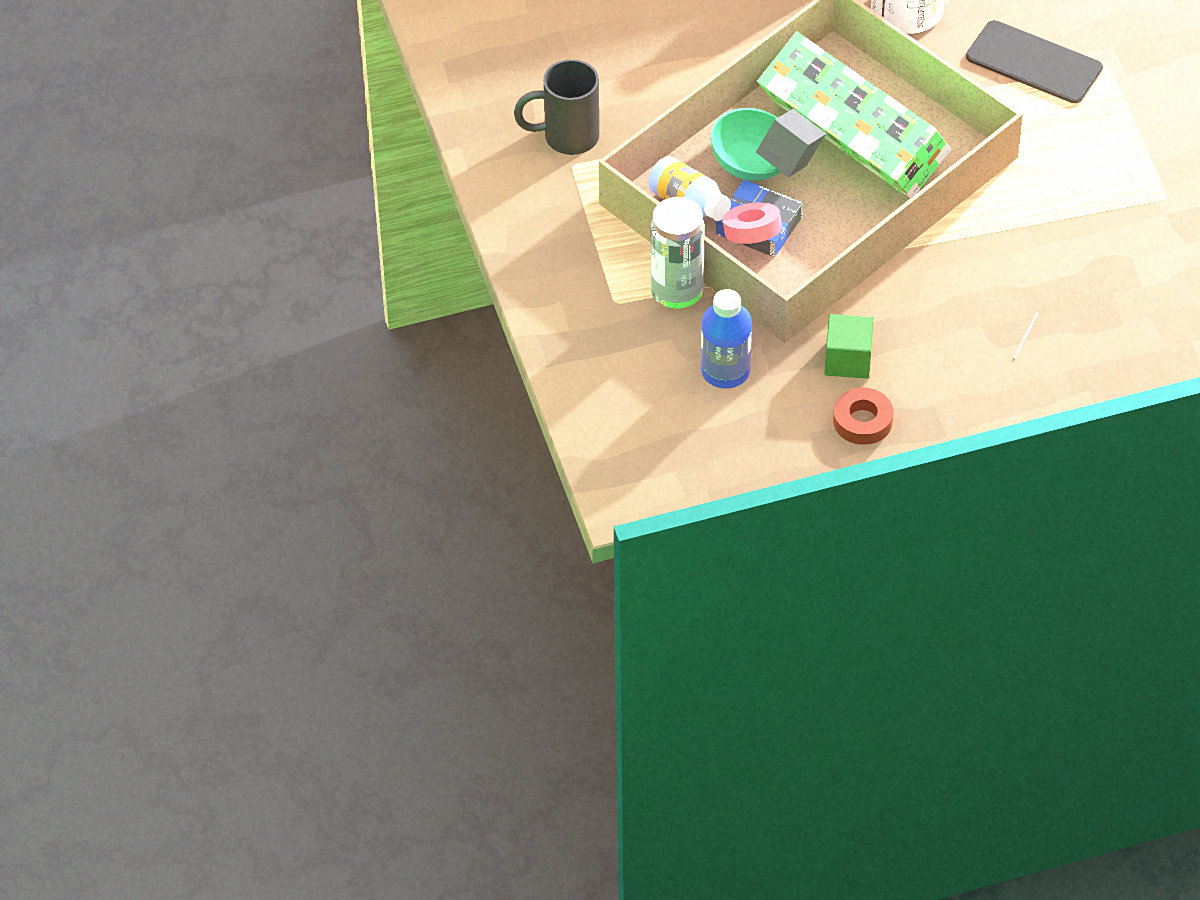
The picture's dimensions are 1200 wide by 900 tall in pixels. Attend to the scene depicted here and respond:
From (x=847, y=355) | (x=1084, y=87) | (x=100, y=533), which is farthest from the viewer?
(x=100, y=533)

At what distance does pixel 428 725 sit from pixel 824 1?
106.3 cm

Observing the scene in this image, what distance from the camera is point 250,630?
16.583ft

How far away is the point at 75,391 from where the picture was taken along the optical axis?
5.303 m

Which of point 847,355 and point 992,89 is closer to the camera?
point 847,355

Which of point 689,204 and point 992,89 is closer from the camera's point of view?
point 689,204

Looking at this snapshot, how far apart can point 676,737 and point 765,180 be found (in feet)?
2.256

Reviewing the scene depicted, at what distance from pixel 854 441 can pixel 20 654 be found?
1291 mm

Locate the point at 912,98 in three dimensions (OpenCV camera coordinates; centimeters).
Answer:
(37.4, -42.0, 463.5)

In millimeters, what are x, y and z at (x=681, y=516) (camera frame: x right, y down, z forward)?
(85, 69, 4021)

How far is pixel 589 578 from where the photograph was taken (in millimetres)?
5100

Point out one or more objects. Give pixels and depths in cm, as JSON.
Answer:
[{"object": "bottle", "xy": [726, 341], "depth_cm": 430.4}, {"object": "phone", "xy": [1034, 61], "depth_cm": 466.3}]

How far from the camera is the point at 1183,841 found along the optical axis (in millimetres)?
4841

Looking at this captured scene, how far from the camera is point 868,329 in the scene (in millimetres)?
4355

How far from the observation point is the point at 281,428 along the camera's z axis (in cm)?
526.0

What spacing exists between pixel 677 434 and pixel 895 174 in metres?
0.420

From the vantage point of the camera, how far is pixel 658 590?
4093mm

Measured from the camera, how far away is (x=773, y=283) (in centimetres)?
446.0
